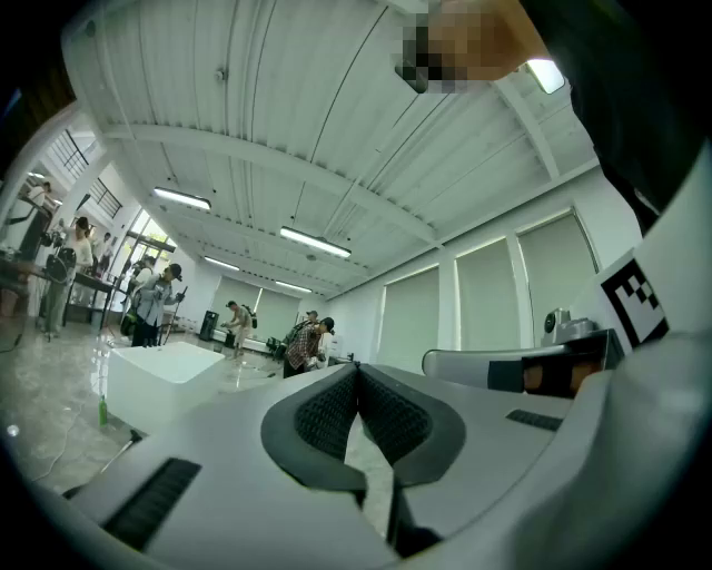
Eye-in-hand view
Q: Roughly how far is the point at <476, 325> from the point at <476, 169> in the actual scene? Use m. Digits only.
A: 1.83
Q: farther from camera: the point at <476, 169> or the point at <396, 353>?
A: point at <396, 353>
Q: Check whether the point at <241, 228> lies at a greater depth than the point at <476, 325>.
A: Yes
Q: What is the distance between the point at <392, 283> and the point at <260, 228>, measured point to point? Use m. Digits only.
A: 2.99
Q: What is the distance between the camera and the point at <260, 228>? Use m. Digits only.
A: 3.07
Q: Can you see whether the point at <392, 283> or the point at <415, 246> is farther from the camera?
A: point at <392, 283>
